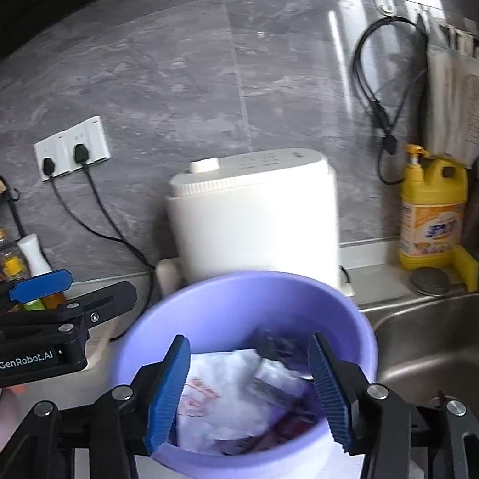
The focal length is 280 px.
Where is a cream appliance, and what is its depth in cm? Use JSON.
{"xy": [256, 211], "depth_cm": 27.4}
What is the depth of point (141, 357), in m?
0.218
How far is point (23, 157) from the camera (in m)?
0.436
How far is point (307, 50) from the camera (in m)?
0.369
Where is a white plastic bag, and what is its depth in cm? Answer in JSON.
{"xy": [455, 107], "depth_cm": 33.1}
